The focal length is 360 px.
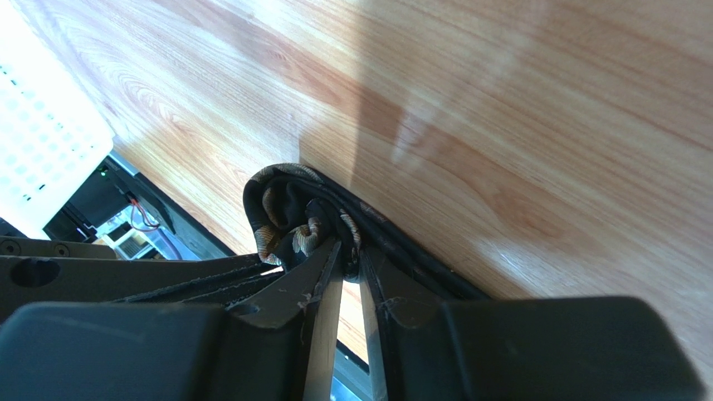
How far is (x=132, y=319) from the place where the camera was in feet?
0.110

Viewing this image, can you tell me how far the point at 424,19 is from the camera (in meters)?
0.074

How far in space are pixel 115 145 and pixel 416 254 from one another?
15.20 inches

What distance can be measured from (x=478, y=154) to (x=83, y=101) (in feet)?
1.205

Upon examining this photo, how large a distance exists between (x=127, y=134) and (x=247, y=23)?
268 millimetres

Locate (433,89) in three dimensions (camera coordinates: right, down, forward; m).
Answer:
(0.019, -0.026, 0.084)

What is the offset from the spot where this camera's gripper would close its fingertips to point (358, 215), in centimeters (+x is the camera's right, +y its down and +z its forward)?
(0.3, -1.1, -1.5)

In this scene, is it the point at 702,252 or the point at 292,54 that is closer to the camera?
the point at 702,252

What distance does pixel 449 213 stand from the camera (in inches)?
4.30

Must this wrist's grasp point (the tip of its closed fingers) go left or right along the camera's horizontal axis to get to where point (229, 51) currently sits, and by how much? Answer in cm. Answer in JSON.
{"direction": "left", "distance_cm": 4.3}

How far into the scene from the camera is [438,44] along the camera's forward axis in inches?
2.97

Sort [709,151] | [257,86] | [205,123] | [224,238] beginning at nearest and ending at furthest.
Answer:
1. [709,151]
2. [257,86]
3. [205,123]
4. [224,238]

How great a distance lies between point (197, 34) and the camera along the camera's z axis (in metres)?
0.133

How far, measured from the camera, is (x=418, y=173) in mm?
107

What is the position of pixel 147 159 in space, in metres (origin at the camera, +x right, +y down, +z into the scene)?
(-0.188, -0.037, 0.329)

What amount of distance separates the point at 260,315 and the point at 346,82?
2.59 inches

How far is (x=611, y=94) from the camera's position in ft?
0.201

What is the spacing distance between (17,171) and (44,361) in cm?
35.8

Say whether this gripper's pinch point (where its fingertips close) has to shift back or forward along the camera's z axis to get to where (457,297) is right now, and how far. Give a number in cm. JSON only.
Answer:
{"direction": "back", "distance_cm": 2.0}

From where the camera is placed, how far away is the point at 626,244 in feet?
0.256

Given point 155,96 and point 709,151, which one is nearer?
point 709,151

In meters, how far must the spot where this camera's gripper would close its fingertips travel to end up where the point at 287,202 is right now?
0.030

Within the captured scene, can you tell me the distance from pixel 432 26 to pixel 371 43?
17 millimetres

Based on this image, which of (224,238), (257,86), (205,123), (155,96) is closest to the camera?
(257,86)

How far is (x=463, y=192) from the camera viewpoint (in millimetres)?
99

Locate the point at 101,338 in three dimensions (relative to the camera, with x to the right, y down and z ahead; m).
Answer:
(-0.023, 0.013, 0.032)

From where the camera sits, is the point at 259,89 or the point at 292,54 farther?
the point at 259,89
